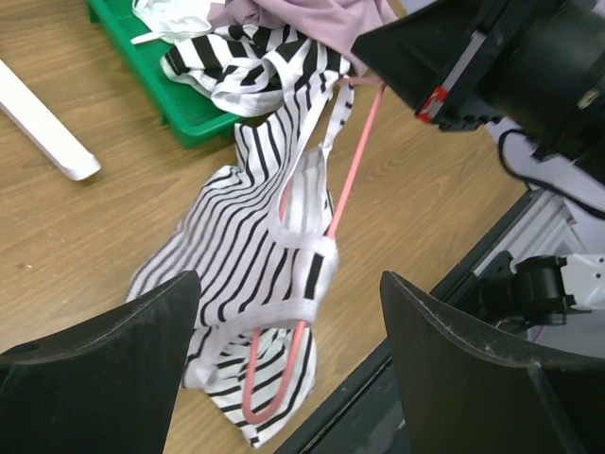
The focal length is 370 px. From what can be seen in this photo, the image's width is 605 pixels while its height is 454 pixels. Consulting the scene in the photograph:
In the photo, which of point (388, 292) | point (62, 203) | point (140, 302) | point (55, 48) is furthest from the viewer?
point (55, 48)

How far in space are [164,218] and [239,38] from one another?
0.776ft

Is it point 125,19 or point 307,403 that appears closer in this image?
point 307,403

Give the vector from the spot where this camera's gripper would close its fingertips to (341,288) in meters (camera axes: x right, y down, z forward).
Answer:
(0.055, 0.057, 0.338)

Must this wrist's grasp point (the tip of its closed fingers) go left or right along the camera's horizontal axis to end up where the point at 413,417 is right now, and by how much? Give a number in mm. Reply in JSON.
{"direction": "right", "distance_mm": 37}

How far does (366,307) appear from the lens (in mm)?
494

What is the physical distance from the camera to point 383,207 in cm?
55.3

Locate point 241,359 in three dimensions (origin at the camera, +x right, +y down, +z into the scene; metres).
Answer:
(-0.066, 0.134, 0.385)

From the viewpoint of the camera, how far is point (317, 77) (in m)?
0.363

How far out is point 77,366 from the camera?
6.8cm

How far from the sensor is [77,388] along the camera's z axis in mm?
68

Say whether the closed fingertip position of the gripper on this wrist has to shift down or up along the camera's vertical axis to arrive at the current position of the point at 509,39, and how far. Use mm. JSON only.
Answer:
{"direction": "up", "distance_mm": 107}

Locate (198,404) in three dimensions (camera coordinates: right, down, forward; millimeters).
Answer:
(-111, 179, 380)

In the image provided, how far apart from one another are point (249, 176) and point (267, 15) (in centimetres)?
18.6

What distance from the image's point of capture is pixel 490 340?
0.077 metres

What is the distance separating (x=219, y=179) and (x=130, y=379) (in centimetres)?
35.4

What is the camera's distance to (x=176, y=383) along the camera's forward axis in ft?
0.395

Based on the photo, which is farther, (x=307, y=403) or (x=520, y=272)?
(x=520, y=272)

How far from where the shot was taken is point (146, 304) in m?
0.104

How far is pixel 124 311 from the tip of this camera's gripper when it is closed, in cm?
6.6

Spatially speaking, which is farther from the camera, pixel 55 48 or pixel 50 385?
pixel 55 48

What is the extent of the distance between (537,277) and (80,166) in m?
0.550

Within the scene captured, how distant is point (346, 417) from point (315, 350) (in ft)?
0.311

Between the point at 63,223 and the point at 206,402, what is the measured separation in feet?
0.773

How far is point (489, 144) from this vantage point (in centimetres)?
70.2

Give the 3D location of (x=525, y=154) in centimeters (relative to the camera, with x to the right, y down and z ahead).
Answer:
(43.3, -15.1, 72.1)

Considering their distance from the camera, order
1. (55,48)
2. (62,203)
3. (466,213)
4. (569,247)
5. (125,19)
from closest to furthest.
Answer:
(62,203) < (55,48) < (125,19) < (466,213) < (569,247)
